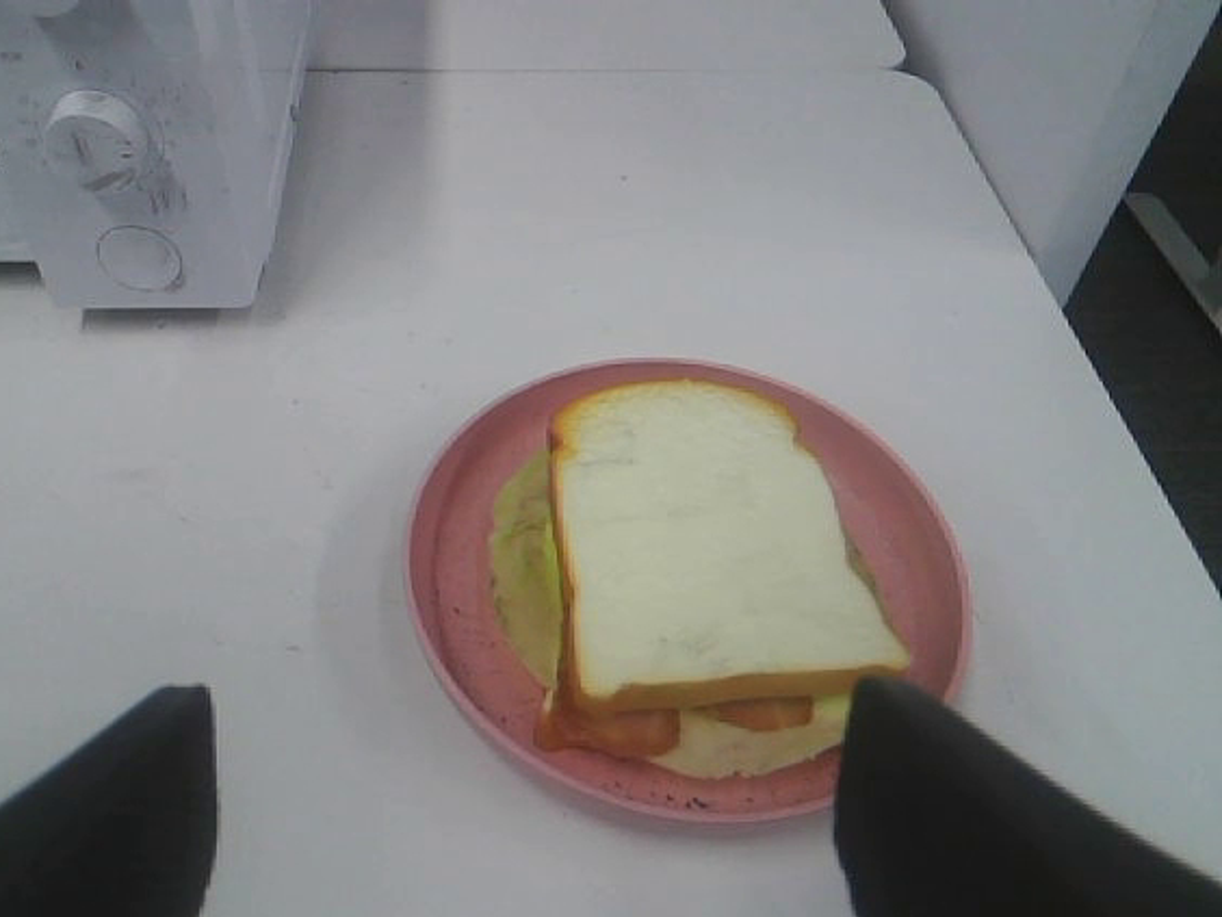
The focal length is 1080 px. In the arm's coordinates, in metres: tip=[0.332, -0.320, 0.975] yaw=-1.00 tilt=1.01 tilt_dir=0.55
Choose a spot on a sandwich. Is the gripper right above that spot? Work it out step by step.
Sandwich: at (700, 551)
Spot straight below the gripper: below the image
Error right in the image: about 0.072 m
Error up in the image: about 0.160 m
Image right, in the arm's axes = (cos(yaw), sin(yaw)) = (cos(-1.00), sin(-1.00)) = (0.540, -0.841)
Image up, in the arm's axes = (-sin(yaw), cos(yaw)) = (0.841, 0.540)
Move = error right * image right + error up * image up = 0.072 * (0.540, -0.841) + 0.160 * (0.841, 0.540) = (0.173, 0.026) m
New position = tip + move = (0.332, -0.320) + (0.173, 0.026) = (0.505, -0.294) m
Length of the move = sqrt(0.173^2 + 0.026^2) = 0.175 m
Lined up (within 0.02 m)? 0.175 >= 0.02, so no
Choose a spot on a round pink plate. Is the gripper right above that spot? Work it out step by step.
Round pink plate: at (895, 521)
Spot straight below the gripper: below the image
Error right in the image: about 0.162 m
Error up in the image: about 0.201 m
Image right, in the arm's axes = (cos(yaw), sin(yaw)) = (cos(-1.00), sin(-1.00)) = (0.540, -0.841)
Image up, in the arm's axes = (-sin(yaw), cos(yaw)) = (0.841, 0.540)
Move = error right * image right + error up * image up = 0.162 * (0.540, -0.841) + 0.201 * (0.841, 0.540) = (0.257, -0.028) m
New position = tip + move = (0.332, -0.320) + (0.257, -0.028) = (0.589, -0.348) m
Length of the move = sqrt(0.257^2 + (-0.028)^2) = 0.259 m
Lined up (within 0.02 m)? 0.259 >= 0.02, so no
